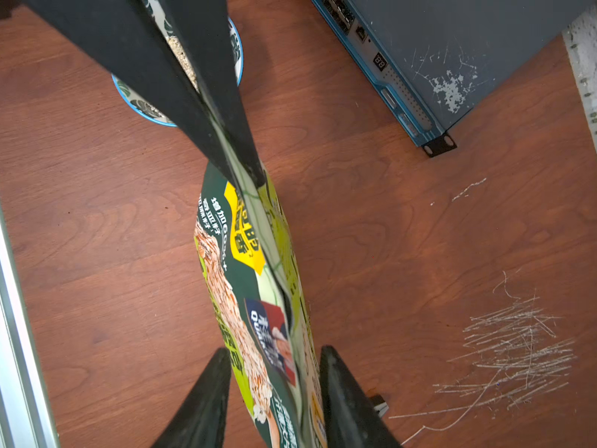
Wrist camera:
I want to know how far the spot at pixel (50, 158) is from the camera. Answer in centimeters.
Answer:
25.2
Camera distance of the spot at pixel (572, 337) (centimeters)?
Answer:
35.2
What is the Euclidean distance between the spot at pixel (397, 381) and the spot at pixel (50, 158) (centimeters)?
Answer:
46.0
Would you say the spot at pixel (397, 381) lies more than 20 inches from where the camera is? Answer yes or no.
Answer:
No
